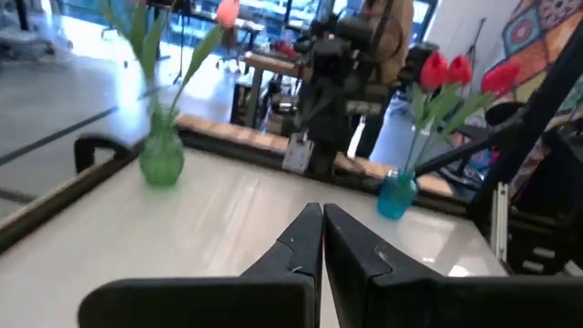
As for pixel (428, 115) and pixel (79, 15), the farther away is pixel (79, 15).
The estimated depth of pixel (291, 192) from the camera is 0.596 m.
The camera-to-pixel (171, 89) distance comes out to 3.376 m.
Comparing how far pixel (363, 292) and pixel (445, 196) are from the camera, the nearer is pixel (363, 292).
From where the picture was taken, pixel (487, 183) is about 0.617 m away.
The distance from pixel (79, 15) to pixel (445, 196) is 5.639 m.
